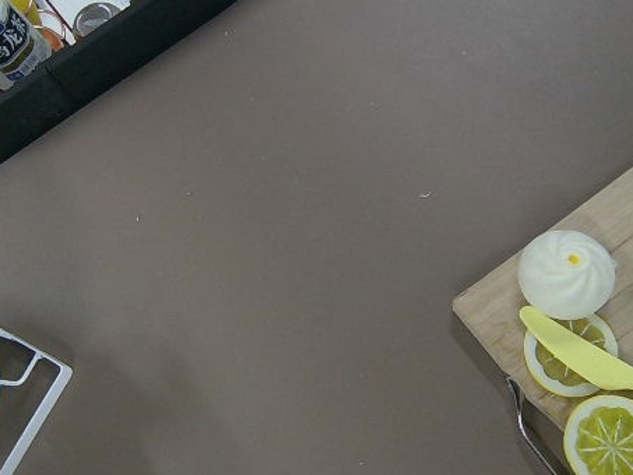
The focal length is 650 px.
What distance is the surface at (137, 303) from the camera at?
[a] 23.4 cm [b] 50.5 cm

b

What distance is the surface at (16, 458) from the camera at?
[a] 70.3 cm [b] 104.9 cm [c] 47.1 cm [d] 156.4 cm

c

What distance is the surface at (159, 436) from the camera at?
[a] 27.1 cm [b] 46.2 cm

b

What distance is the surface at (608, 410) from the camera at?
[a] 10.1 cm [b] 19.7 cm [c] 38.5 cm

c

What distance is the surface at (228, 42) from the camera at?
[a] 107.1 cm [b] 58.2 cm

b

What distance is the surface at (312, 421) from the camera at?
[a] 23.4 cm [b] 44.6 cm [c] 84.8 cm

b

